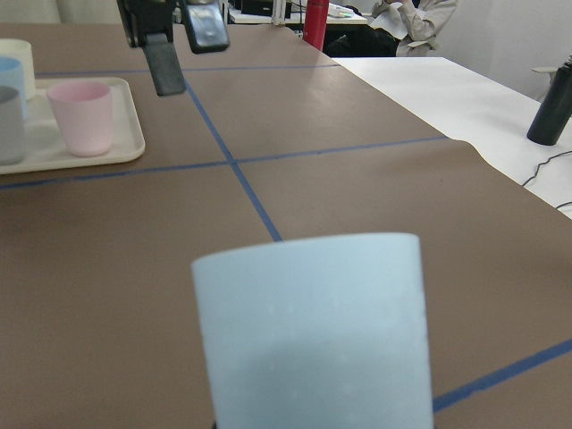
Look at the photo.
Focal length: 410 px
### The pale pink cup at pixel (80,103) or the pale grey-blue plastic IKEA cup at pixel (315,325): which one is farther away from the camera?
pale pink cup

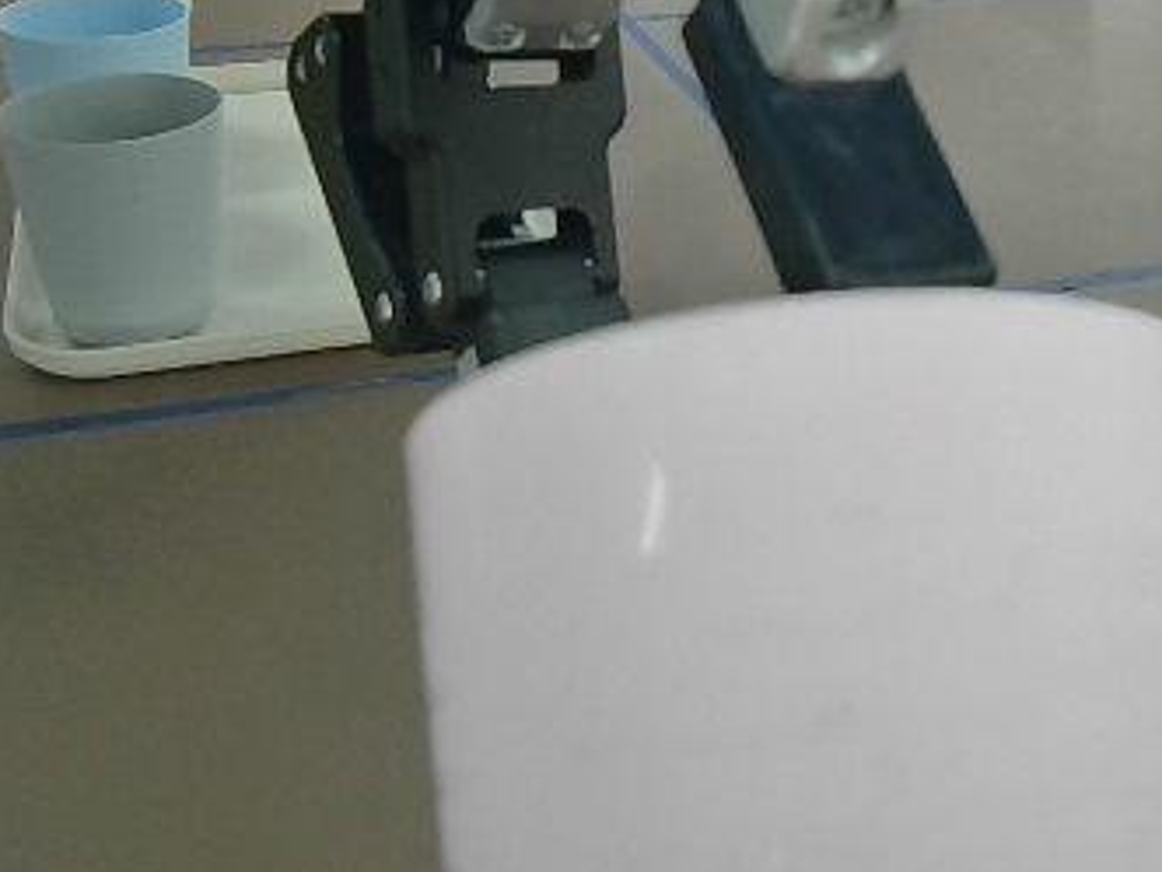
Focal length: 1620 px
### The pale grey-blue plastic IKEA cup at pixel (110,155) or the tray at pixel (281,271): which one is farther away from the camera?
tray

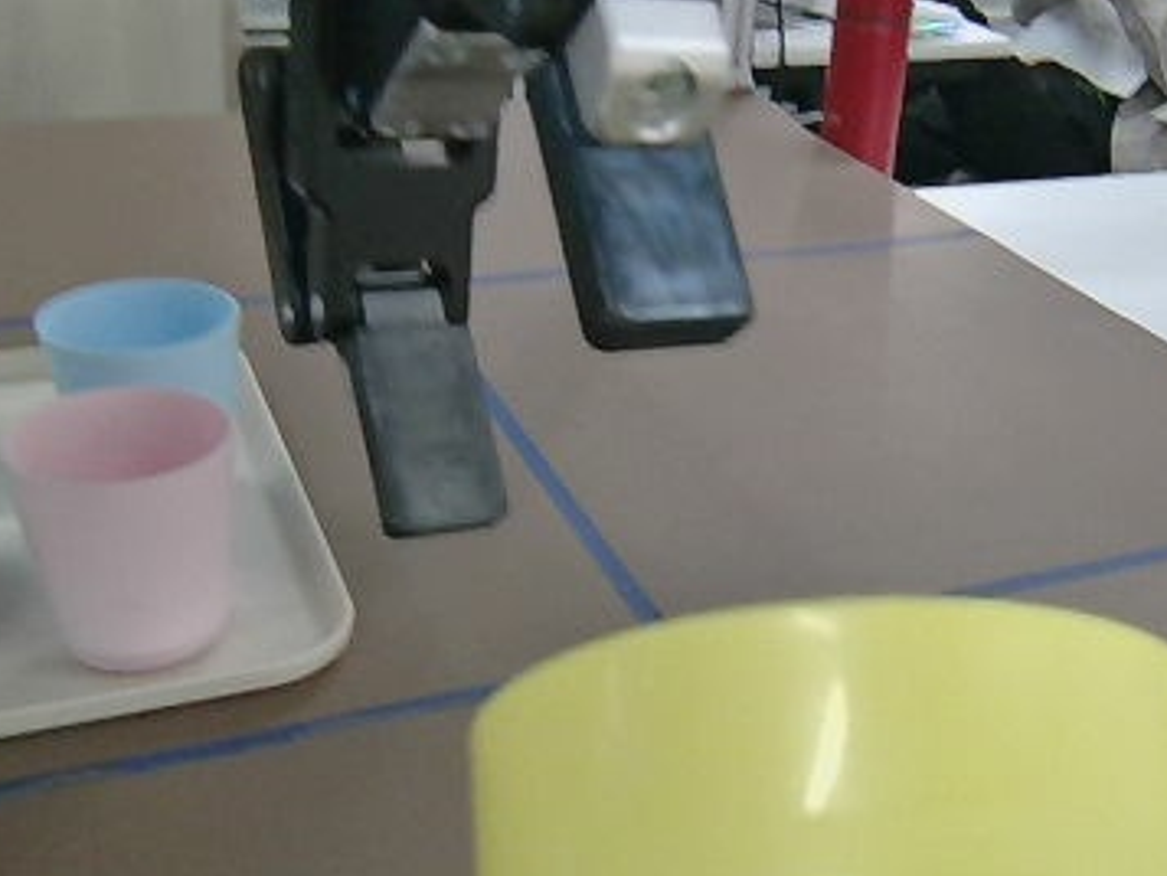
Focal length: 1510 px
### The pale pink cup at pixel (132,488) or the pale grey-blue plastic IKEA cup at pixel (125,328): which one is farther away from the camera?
pale grey-blue plastic IKEA cup

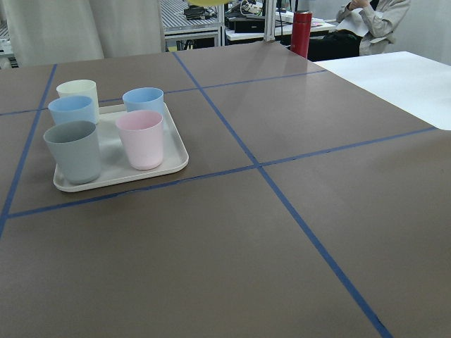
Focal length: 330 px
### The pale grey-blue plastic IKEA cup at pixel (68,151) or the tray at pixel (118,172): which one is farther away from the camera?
tray

